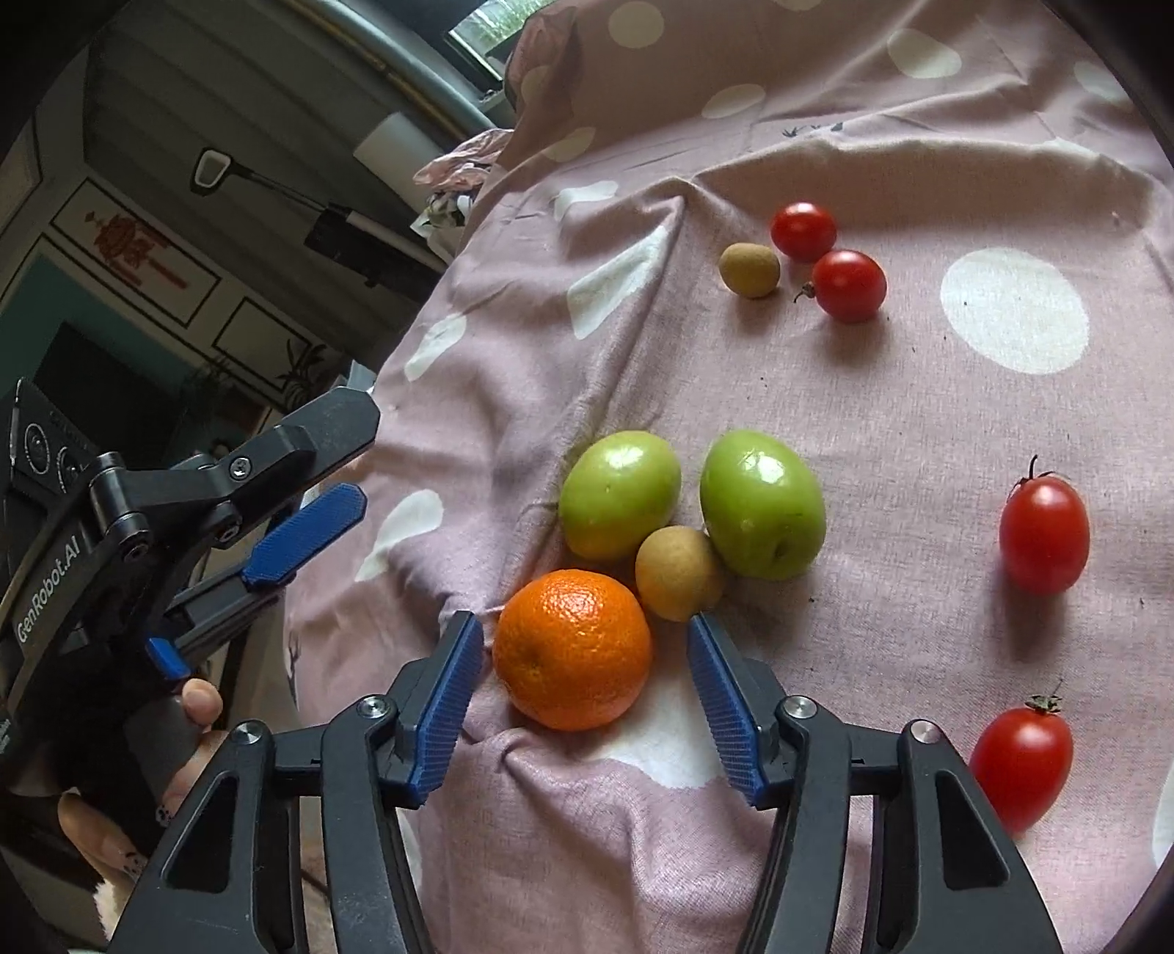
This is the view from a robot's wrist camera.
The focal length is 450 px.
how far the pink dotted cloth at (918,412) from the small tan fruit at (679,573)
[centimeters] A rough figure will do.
Around 9 cm

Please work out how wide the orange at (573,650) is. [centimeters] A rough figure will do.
Around 4 cm

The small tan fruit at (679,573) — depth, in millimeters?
Around 119 mm

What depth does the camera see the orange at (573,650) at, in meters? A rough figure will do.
Around 0.11 m

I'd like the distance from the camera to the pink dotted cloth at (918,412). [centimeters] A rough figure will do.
Around 11 cm

